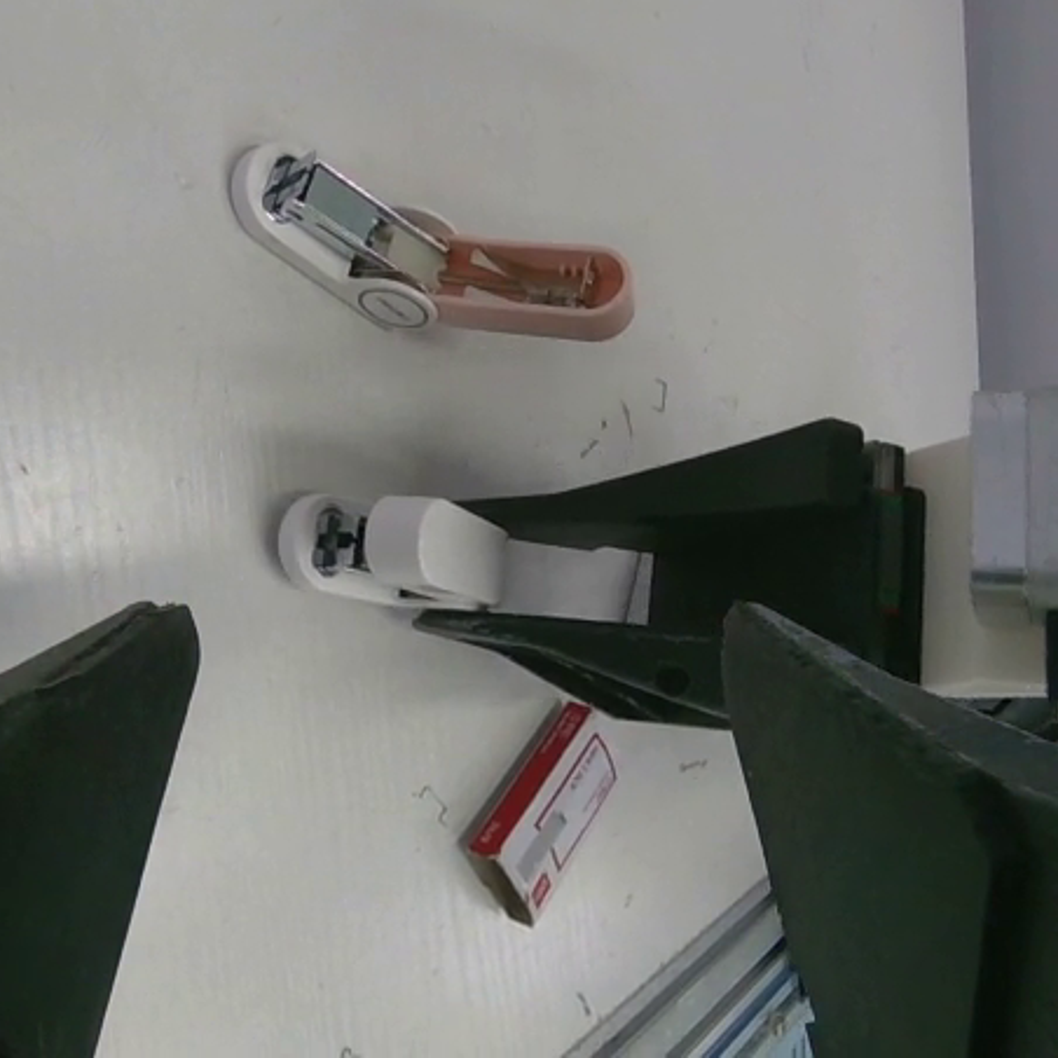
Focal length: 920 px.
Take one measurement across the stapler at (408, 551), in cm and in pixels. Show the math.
Real span ≈ 6.1 cm
Endpoints: (276, 547), (503, 555)
Span in pixels = √((503 - 276)² + (555 - 547)²) = 227 px
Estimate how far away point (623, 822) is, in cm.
36.8
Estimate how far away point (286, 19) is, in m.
0.253
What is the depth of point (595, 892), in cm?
35.3
